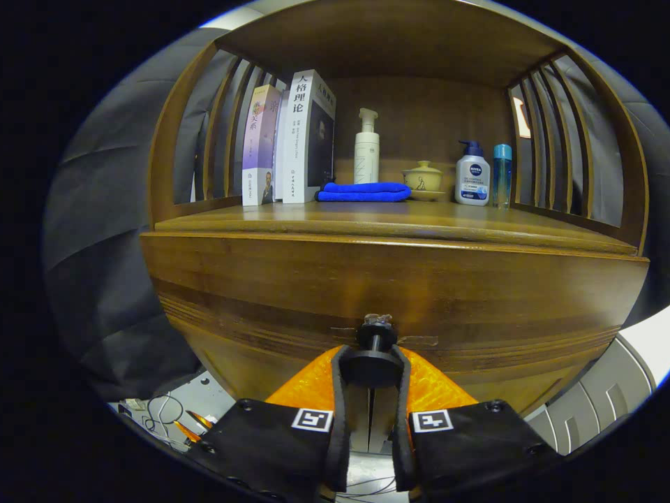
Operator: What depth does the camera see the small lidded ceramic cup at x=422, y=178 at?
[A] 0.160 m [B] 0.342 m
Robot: [B]
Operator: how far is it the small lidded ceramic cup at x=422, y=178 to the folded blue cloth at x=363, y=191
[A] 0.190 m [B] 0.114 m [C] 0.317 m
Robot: [B]
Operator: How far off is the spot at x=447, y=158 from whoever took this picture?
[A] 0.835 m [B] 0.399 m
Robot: [B]
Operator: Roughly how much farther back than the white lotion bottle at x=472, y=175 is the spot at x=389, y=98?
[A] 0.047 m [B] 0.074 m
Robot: [B]
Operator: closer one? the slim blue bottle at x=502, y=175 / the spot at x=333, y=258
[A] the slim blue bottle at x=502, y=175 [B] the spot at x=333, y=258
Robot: [B]
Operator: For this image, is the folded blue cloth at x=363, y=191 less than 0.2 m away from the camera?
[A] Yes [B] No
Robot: [B]
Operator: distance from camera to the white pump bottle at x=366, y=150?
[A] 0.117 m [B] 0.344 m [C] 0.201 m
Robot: [B]
